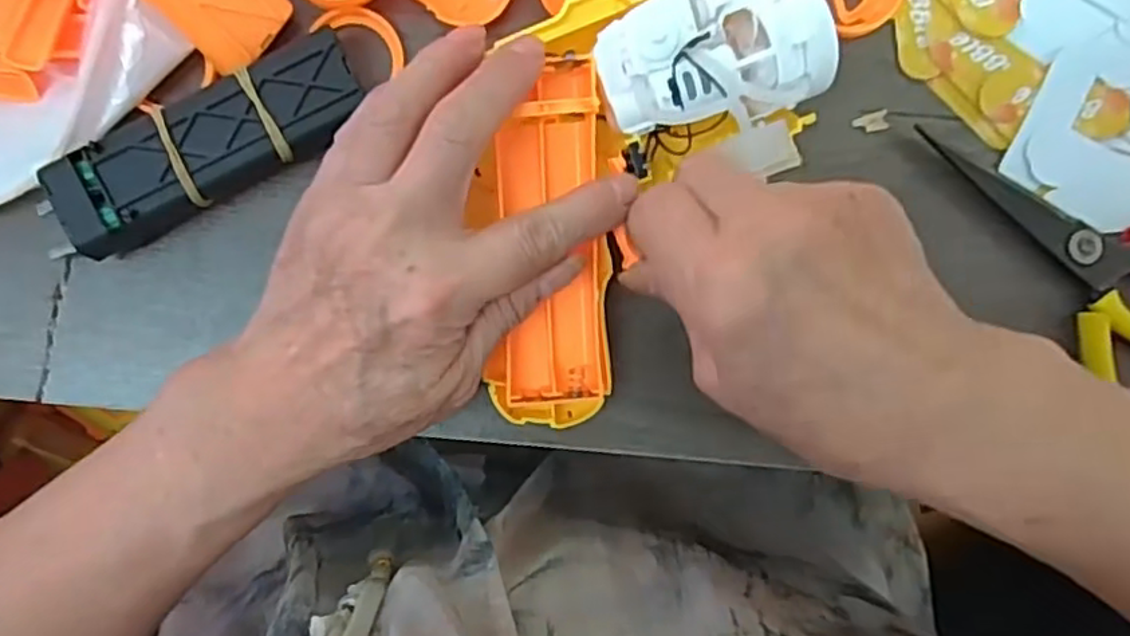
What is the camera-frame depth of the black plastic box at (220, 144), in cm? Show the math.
Edge pixels: (58, 222), (354, 72)
Actual size across the view ≈ 11.3 cm
Size in the image = √((354 - 58)² + (222 - 72)²) = 332 px
Focal length ≈ 770 px
Distance = focal length · actual size / size in the image = 770 · 11.3 / 332 = 26.2 cm
